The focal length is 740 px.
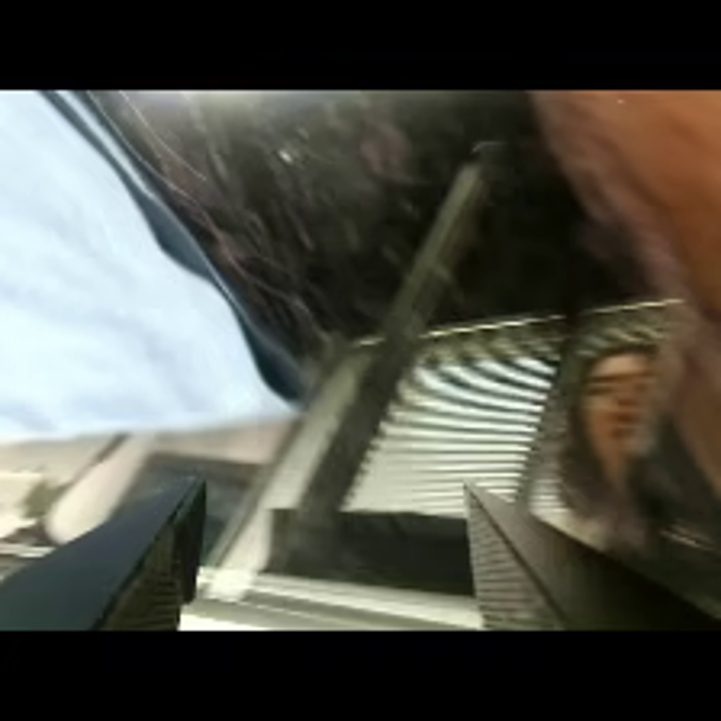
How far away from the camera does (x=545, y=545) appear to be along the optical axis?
15.1 cm

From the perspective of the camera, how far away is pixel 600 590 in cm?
13.0

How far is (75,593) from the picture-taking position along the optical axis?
12.8 cm

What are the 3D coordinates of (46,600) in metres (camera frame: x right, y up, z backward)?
(-0.046, -0.035, -0.128)

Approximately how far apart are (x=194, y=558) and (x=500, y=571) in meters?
0.08

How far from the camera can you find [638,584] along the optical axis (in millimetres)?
133

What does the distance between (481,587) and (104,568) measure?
0.09 m

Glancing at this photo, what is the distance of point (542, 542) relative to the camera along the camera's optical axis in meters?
0.15

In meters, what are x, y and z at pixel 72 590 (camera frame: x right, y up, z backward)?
(-0.042, -0.033, -0.128)

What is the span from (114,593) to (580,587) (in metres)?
0.09

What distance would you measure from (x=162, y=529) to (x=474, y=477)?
0.378ft

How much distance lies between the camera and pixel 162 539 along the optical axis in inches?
6.31

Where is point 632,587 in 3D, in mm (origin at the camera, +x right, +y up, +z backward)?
(57, -33, -132)

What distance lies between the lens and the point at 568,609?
13.1 cm

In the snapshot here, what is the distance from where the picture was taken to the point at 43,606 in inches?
5.07

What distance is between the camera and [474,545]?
0.18 metres
